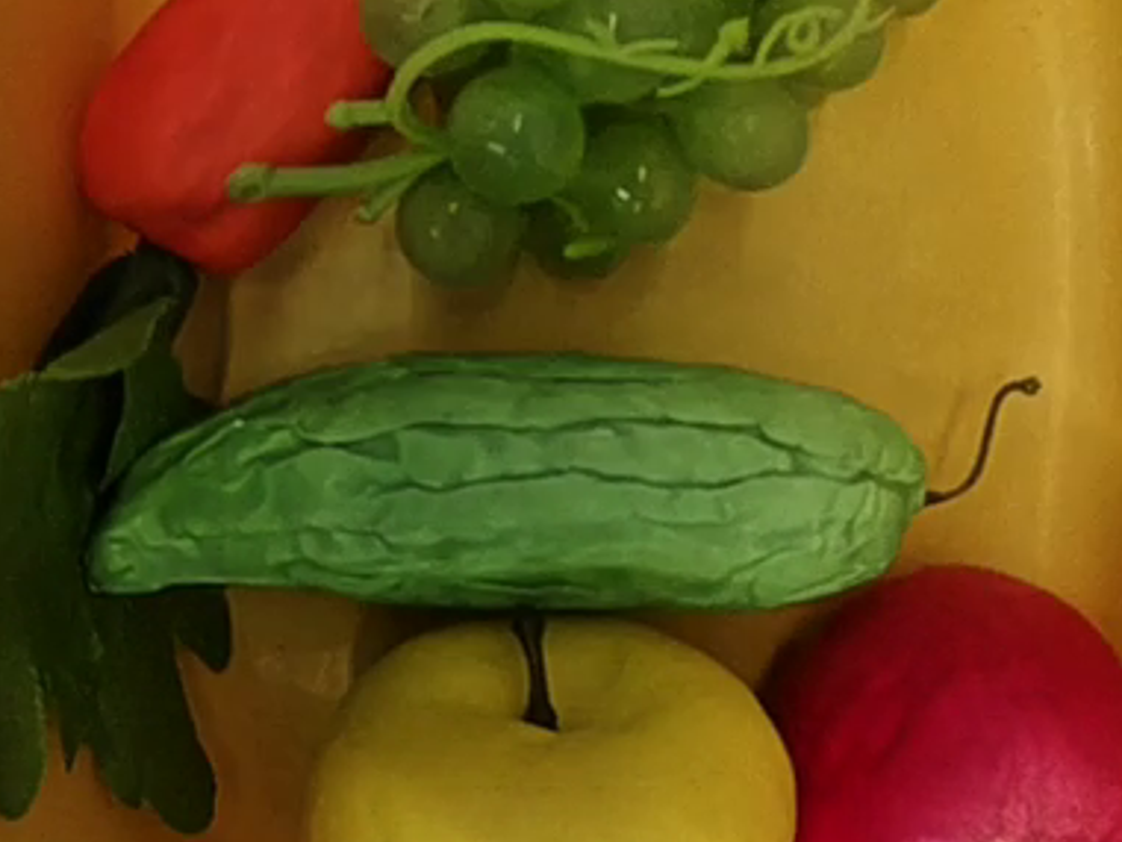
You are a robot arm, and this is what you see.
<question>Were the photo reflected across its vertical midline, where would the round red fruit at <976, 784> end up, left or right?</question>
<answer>Left</answer>
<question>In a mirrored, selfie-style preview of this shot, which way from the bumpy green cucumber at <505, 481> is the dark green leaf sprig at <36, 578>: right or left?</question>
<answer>Right</answer>
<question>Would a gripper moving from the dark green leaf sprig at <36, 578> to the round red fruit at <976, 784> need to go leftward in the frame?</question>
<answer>No</answer>
